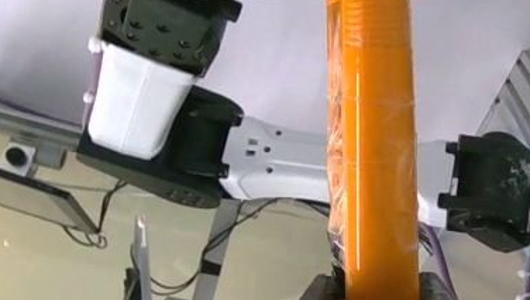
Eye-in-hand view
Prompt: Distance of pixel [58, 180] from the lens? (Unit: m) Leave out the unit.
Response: 0.909

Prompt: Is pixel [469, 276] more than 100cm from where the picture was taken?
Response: no

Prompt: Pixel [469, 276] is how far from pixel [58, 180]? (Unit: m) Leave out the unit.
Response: 0.579

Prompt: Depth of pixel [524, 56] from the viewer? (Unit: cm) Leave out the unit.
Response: 75.2

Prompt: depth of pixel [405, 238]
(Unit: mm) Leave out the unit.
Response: 112

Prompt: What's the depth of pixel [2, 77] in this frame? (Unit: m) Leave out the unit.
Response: 0.840

